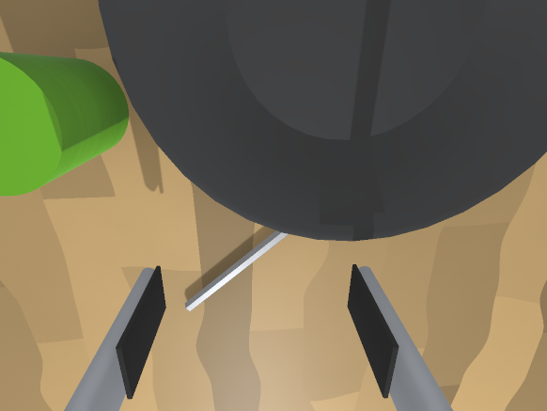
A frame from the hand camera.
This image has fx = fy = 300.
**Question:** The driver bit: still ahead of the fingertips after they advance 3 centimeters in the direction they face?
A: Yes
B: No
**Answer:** B: No

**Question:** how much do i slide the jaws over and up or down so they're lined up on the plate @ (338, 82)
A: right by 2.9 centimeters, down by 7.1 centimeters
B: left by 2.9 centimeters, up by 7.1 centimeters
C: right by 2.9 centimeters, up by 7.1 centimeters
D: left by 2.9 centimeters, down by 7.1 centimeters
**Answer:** C: right by 2.9 centimeters, up by 7.1 centimeters

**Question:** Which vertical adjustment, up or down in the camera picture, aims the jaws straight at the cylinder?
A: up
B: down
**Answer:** A: up

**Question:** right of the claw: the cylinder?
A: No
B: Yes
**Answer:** A: No

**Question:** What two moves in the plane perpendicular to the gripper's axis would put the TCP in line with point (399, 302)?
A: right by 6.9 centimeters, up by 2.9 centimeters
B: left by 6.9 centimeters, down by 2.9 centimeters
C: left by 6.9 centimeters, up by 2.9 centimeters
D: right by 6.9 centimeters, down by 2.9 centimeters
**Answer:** D: right by 6.9 centimeters, down by 2.9 centimeters

